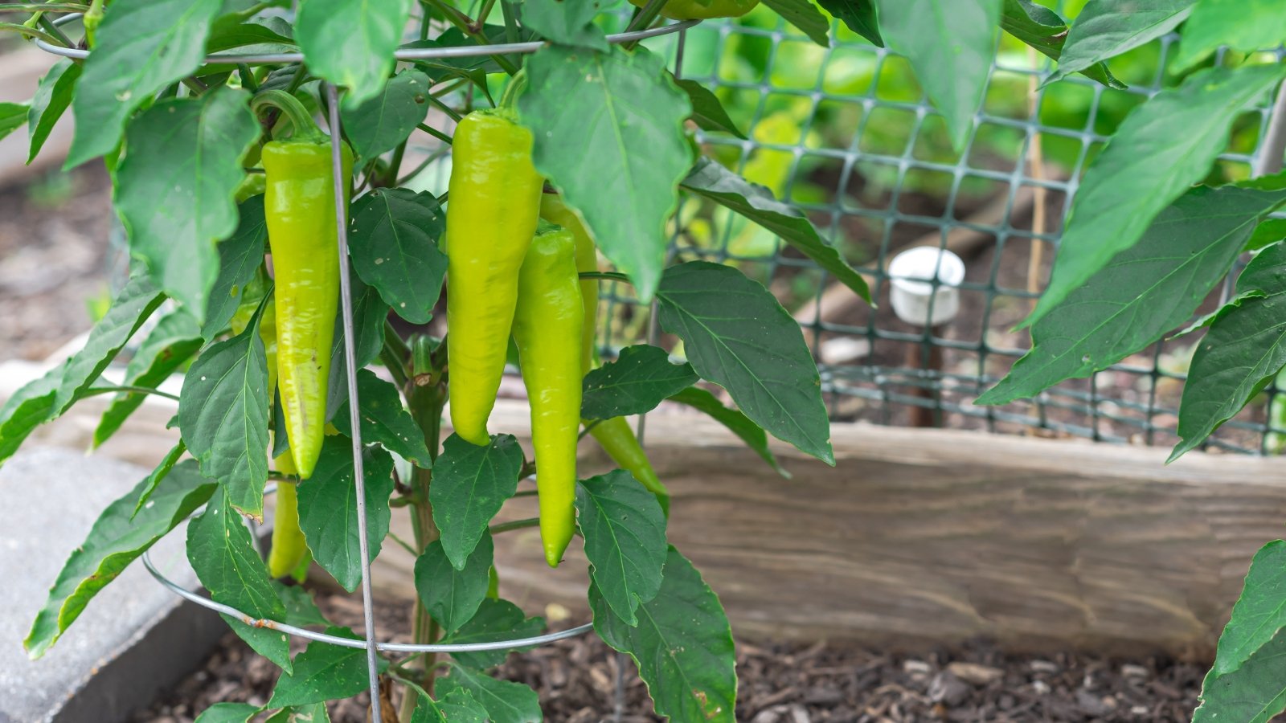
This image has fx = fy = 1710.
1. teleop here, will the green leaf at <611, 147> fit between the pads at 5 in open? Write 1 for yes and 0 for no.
1
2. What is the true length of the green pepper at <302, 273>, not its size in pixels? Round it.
About 6 in
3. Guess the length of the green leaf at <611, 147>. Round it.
About 4 in
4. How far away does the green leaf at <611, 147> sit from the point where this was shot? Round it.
About 24 in
